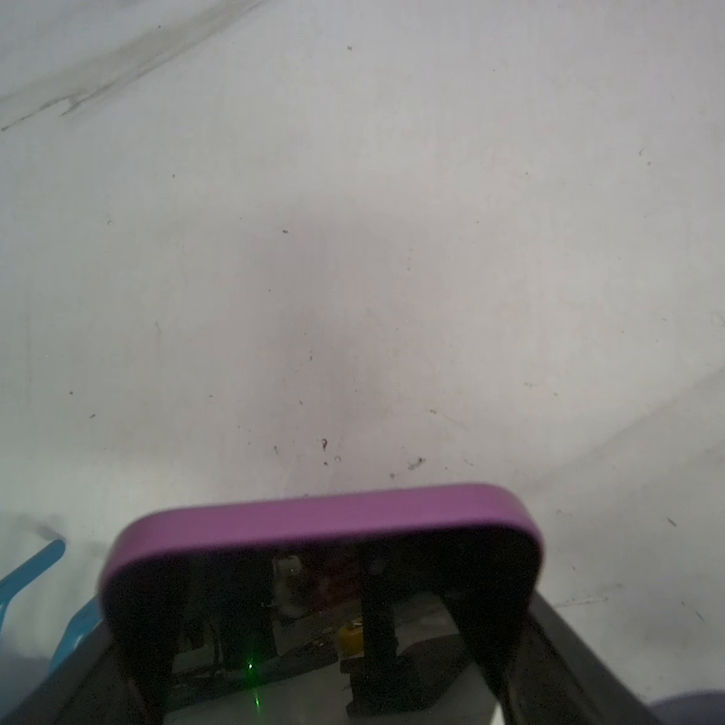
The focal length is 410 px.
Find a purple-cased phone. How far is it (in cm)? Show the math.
Position in the image: (261, 524)
Endpoints: (112, 547), (534, 522)
Apparent size = √((534 − 112)² + (547 − 522)²) = 423 px
Real size ≈ 6.2 cm
Depth = focal length × real size ÷ apparent size = 410 × 6.2 ÷ 423 = 6.0 cm
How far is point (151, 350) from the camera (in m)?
0.17
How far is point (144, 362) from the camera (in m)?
0.17
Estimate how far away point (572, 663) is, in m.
0.07
